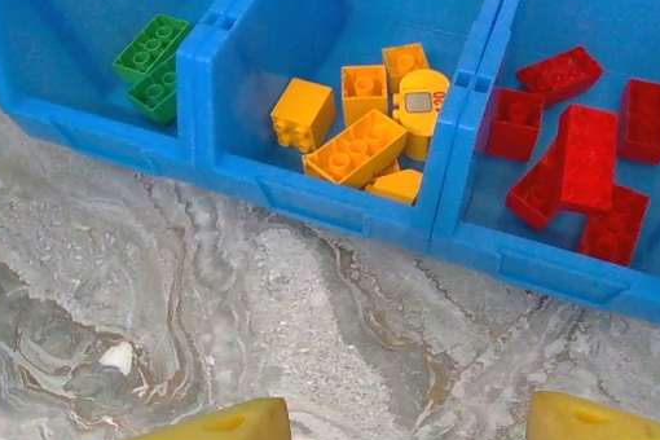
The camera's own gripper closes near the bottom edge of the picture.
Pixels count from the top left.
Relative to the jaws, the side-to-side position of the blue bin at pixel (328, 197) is 5 centimetres left.
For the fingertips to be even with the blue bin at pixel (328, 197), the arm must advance 21 centimetres.
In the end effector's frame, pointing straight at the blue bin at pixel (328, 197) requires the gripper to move down.
